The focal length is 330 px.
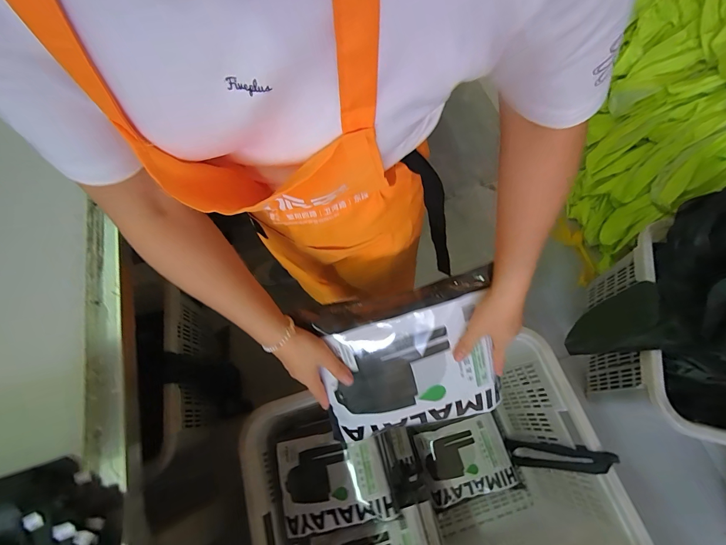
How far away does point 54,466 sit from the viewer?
0.40m

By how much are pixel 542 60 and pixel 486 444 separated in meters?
1.10

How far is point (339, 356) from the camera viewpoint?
0.45 m

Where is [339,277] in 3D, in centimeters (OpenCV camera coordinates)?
(-4.1, 0.9, 59.3)

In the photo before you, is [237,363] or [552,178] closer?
[552,178]

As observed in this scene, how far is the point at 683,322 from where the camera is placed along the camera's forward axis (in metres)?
0.84

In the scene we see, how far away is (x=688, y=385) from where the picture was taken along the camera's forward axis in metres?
0.86

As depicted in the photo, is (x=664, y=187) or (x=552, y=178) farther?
(x=664, y=187)

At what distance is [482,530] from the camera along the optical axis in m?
1.00

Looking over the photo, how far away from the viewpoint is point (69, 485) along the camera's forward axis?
39.0cm

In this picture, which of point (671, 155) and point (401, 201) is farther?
point (671, 155)

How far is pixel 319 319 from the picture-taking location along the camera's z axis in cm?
45.6

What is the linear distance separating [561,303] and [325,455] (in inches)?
40.77

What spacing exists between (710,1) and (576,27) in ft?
4.88

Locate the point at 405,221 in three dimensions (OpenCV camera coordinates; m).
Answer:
(0.061, -0.074, 0.478)

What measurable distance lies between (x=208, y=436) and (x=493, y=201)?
1.43 metres

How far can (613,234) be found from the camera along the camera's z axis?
48.34 inches

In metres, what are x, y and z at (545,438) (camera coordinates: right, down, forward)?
(0.518, 0.472, 0.943)

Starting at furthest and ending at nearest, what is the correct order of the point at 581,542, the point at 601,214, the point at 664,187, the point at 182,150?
the point at 601,214 → the point at 664,187 → the point at 581,542 → the point at 182,150

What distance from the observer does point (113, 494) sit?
0.40 meters

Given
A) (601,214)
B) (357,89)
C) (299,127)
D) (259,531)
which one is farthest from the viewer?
(601,214)

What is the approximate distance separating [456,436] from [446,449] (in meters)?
0.05

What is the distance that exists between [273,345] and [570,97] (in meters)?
0.38
